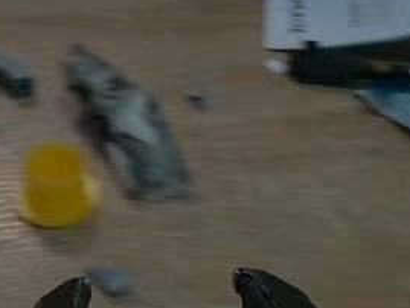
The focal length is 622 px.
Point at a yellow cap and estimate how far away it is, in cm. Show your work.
Pixel: (57, 183)
Edges: (61, 143), (61, 229)
Span in pixels = 229 − 143 = 86 px
Actual span ≈ 3.0 cm
Depth = focal length × actual span ÷ span in pixels = 622 × 3.0 ÷ 86 = 21.7 cm
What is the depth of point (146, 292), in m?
0.20
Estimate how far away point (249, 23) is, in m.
0.32
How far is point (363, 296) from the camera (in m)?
0.20
